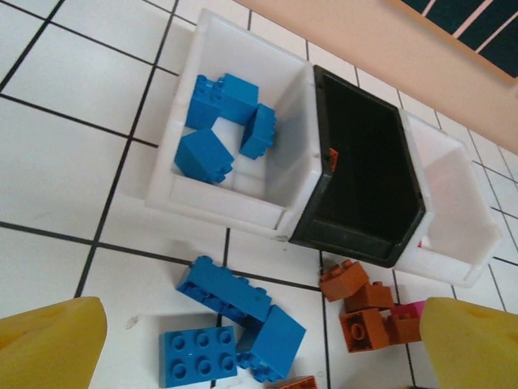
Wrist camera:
> Would the orange-brown lego at (344, 279) appear on the left or right if this photo were shown unmirrored?
1: right 2: left
1: right
> After trading the spots of the orange-brown lego at (344, 279) and the blue brick at (195, 356), which way would the orange-brown lego at (344, 279) have moved in the picture, right or left?
1: right 2: left
2: left
> If a zoomed-in crop is centered on the blue brick at (195, 356) and I want it on the orange brick at (371, 296) instead, which way do I slide the crop, right or left?
1: right 2: left
1: right
> Suppose the picture is shown in a mirror. Does the orange brick at (371, 296) then appear on the left?
1: yes 2: no
1: yes
